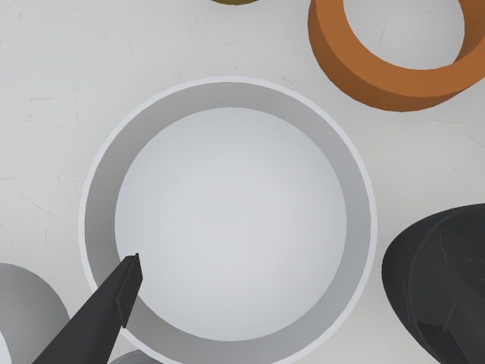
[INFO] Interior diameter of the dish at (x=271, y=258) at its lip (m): 0.130 m
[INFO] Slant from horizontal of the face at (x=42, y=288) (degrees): 90 degrees
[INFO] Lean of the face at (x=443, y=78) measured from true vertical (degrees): 90 degrees
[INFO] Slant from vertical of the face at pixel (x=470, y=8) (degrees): 0 degrees
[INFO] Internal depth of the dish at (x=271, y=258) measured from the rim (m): 0.030 m
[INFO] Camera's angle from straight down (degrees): 6 degrees
